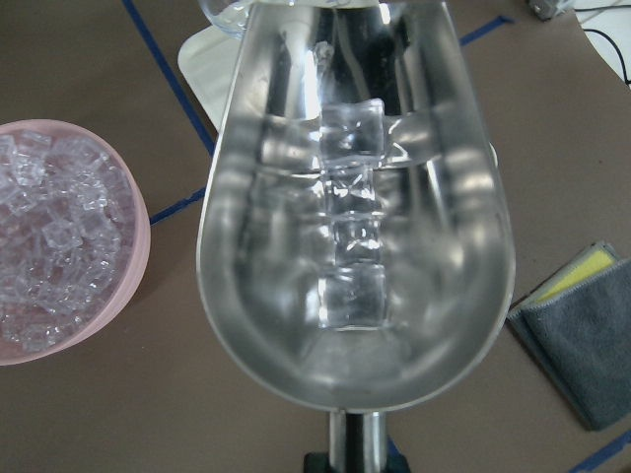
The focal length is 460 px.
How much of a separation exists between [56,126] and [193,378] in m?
0.249

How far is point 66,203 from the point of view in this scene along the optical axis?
401 mm

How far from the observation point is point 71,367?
1.400 ft

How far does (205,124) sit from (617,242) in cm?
42.6

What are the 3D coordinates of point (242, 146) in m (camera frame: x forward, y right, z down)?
(0.160, -0.026, -0.031)

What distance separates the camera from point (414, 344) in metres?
0.135

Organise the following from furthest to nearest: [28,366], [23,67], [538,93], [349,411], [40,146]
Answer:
[23,67] → [538,93] → [28,366] → [40,146] → [349,411]

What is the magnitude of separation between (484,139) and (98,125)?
0.449 meters

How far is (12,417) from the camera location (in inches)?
16.44

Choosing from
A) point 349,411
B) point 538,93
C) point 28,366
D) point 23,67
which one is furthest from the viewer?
point 23,67

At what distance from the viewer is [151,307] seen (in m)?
0.437

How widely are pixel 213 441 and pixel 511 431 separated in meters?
0.262

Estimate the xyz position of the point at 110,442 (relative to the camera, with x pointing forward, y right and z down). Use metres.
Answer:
(0.409, -0.185, 0.187)

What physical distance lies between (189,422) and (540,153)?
42.5 centimetres

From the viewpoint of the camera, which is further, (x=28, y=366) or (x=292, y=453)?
(x=28, y=366)

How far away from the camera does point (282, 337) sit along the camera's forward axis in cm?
13.7

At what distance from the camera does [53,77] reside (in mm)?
504

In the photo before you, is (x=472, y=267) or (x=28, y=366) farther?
(x=28, y=366)

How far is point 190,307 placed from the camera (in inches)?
17.15

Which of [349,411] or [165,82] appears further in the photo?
[165,82]

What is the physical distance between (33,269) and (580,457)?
0.497m

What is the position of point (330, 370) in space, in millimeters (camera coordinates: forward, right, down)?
(130, 4, 38)

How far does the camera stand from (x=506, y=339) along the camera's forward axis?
0.416 metres
